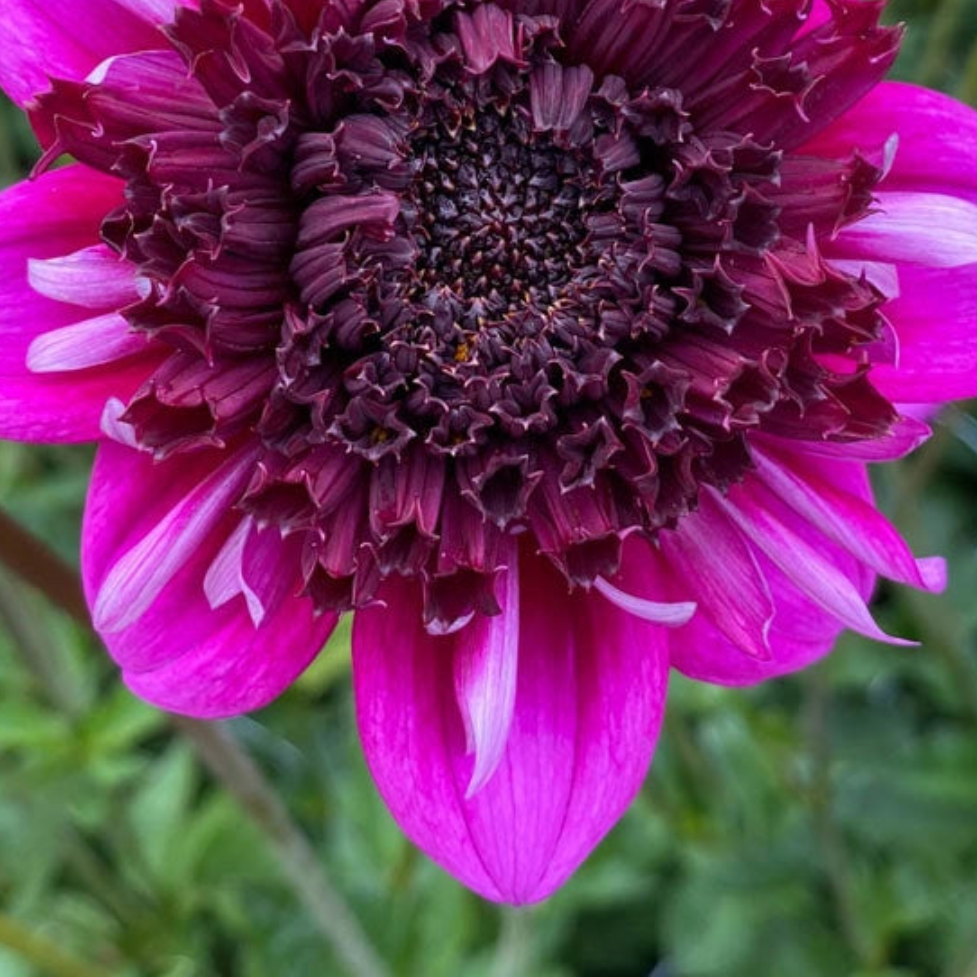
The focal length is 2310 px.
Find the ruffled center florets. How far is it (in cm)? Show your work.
Location: (491, 217)
Edges: (130, 310), (887, 65)
Size in the image = √((887 - 130)² + (310 - 65)²) = 796 px
Real size ≈ 6.3 cm
Depth = focal length × real size / size in the image = 2310 × 6.3 / 796 = 18.3 cm
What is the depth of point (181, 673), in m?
0.182
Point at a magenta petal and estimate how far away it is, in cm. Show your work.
Location: (543, 745)
Edges: (377, 785), (666, 676)
Size in the image = √((666 - 377)² + (785 - 676)²) = 309 px
Real size ≈ 2.5 cm
Depth = focal length × real size / size in the image = 2310 × 2.5 / 309 = 18.7 cm
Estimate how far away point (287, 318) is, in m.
0.181
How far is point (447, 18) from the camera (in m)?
0.185
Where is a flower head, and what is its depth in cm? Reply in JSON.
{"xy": [473, 244], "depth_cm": 19.3}
